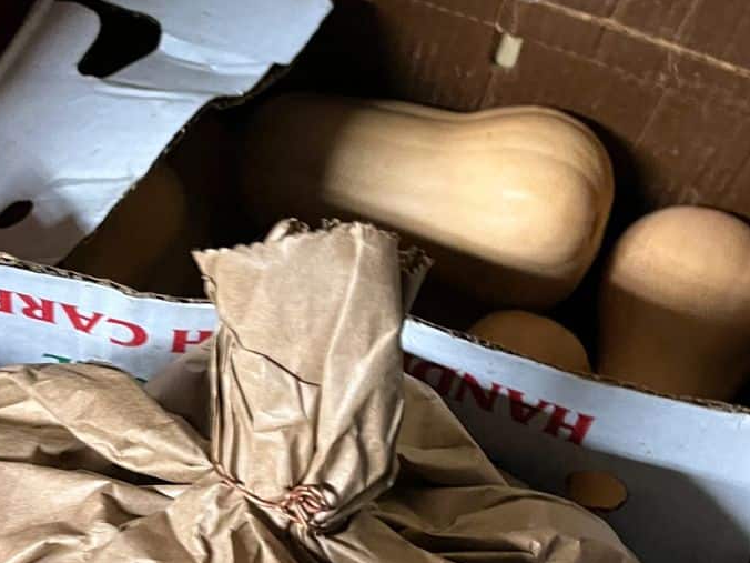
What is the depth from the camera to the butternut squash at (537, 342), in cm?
97.0
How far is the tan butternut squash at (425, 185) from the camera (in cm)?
101.8
